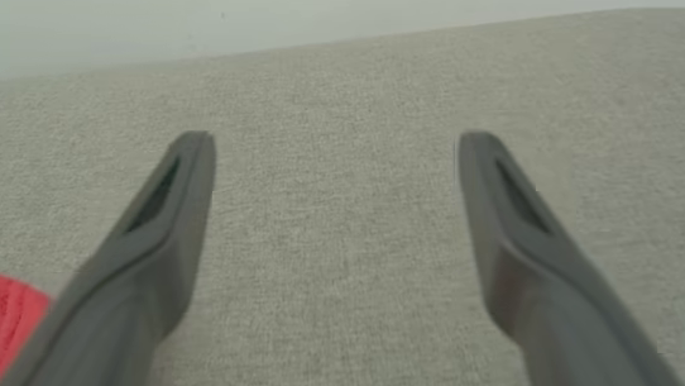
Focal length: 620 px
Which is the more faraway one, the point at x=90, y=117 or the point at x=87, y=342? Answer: My answer is the point at x=90, y=117.
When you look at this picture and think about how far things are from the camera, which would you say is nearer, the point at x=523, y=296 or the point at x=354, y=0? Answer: The point at x=523, y=296 is in front.
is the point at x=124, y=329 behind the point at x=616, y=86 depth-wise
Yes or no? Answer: No
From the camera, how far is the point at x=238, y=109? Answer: Around 37.0cm.
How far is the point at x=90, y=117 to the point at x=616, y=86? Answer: Around 32.0cm.
